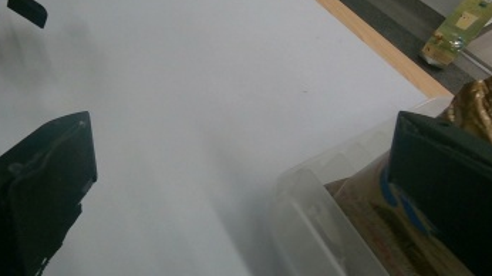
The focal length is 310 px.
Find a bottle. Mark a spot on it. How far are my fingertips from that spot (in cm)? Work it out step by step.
Where the fingertips would meet: at (238, 123), depth ≈ 11.2 cm
Bottle: at (460, 32), depth ≈ 121.9 cm
Forward = object depth − fingertip depth = 121.9 − 11.2 = 110.7 cm
Right of the fingertips ≈ 96.8 cm
Down from the fingertips ≈ -29.6 cm
Distance = √(forward² + right² + down²) = √(110.7² + 96.8² + (-29.6)²) = 150.0 cm
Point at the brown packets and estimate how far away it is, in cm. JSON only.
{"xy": [491, 108], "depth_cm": 11.5}
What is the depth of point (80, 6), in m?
0.416
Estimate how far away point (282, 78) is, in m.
0.369
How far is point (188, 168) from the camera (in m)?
0.294
